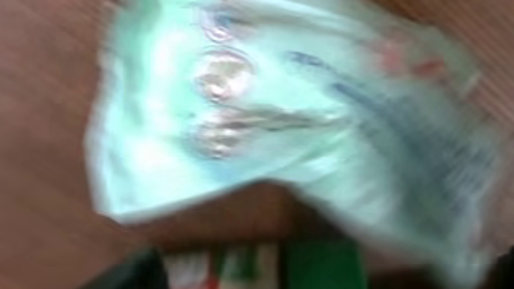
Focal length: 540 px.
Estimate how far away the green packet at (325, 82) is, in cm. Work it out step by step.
True span ~ 12.2 cm
Edges: (109, 37), (483, 116)
Span in the image = sqrt((483 - 109)**2 + (116 - 37)**2) = 382 px
Distance from the camera = focal length * true span / span in the image = 540 * 12.2 / 382 = 17.2 cm
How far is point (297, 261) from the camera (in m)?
0.18
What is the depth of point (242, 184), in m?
0.18
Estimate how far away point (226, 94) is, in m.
0.16
